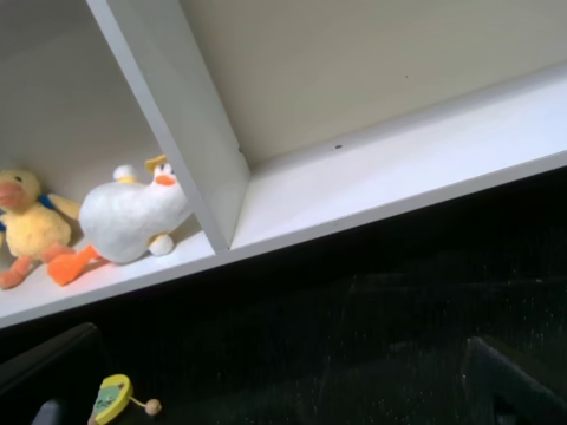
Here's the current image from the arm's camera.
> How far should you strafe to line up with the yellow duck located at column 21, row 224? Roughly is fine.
Left 299 mm
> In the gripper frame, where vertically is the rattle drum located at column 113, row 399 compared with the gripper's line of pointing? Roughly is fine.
Down 216 mm
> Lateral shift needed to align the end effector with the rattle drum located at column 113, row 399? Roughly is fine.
Left 150 mm
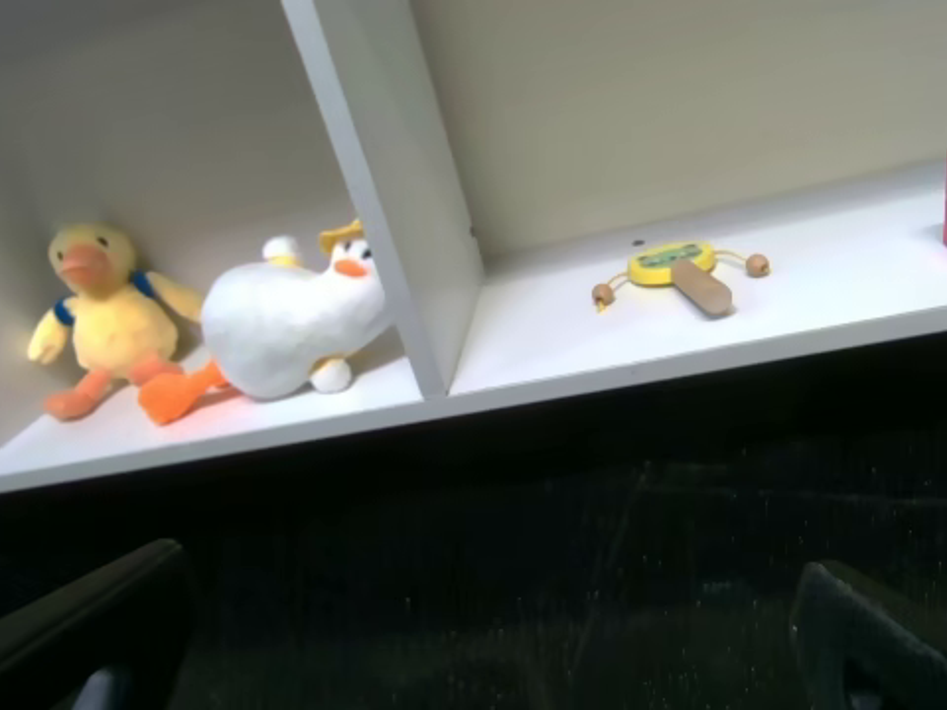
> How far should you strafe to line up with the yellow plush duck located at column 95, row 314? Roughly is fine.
Left 275 mm
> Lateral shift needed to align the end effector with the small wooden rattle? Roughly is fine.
Right 92 mm
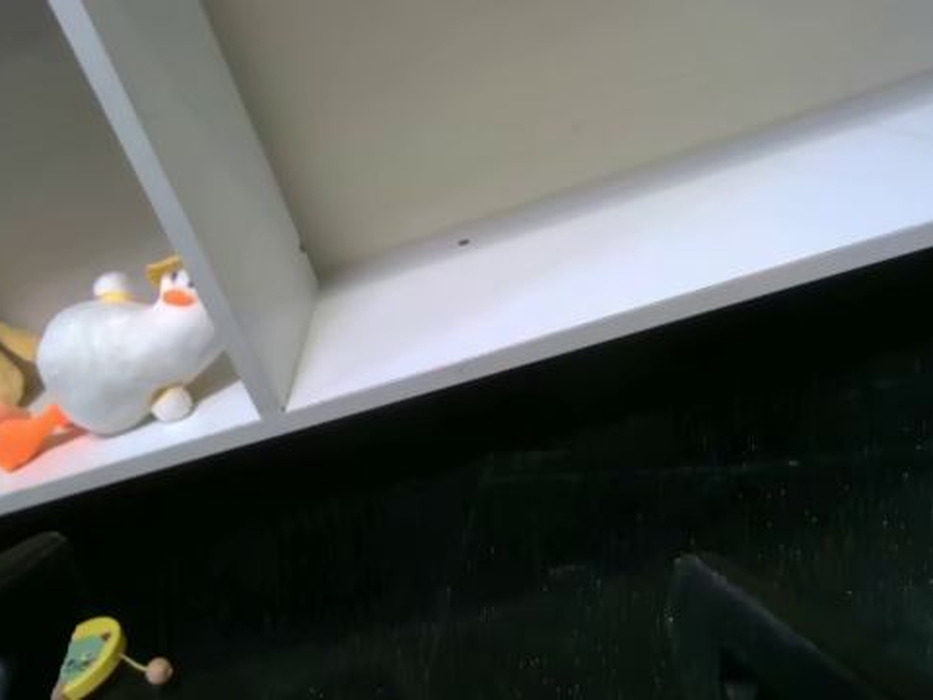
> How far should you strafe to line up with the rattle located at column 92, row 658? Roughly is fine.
Left 152 mm
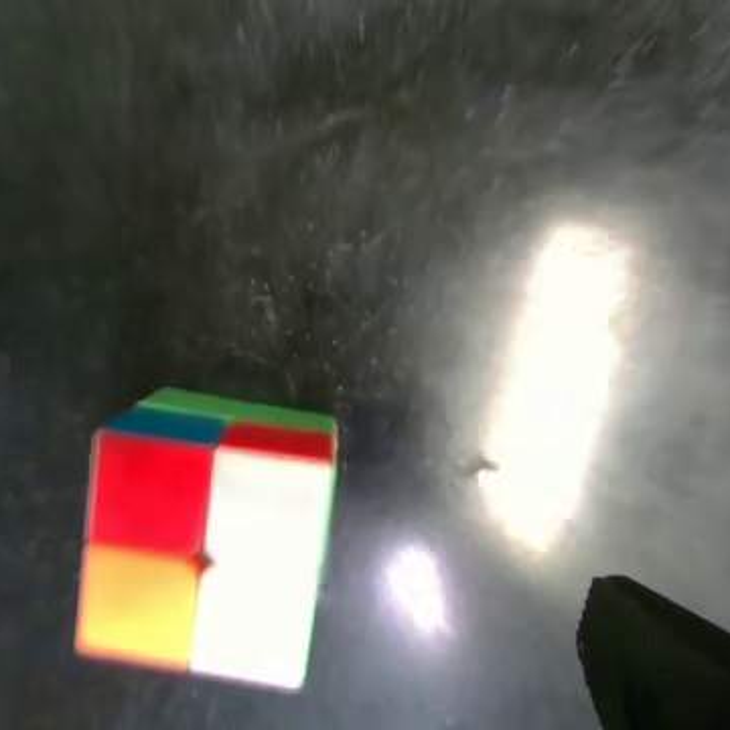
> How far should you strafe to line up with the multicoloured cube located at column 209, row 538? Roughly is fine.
Left 15 mm
